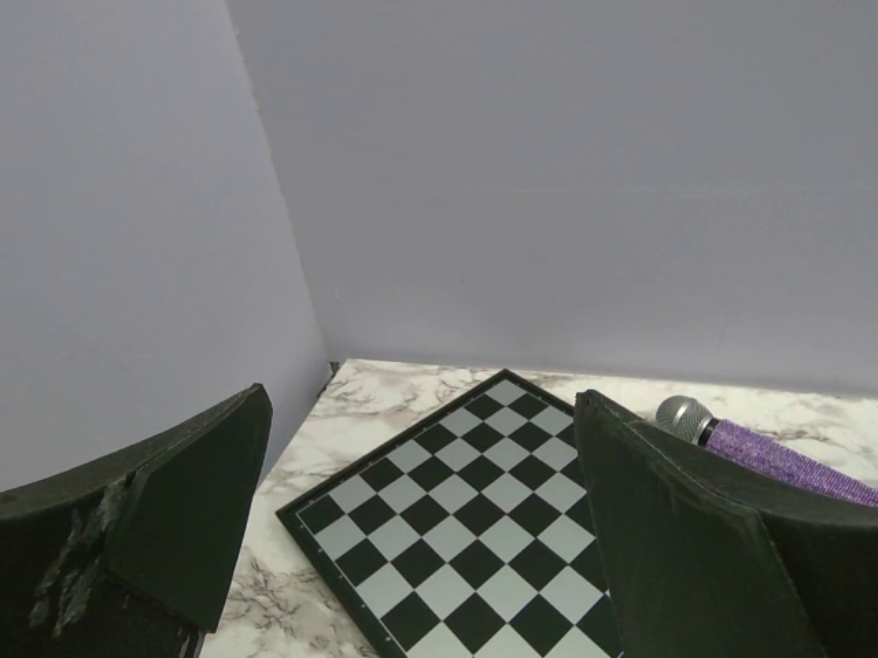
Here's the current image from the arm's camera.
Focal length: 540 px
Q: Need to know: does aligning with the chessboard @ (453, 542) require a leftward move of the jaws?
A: No.
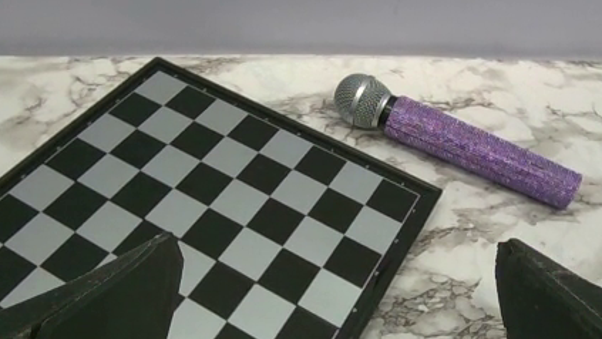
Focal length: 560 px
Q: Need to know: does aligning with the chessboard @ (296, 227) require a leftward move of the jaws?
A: Yes.
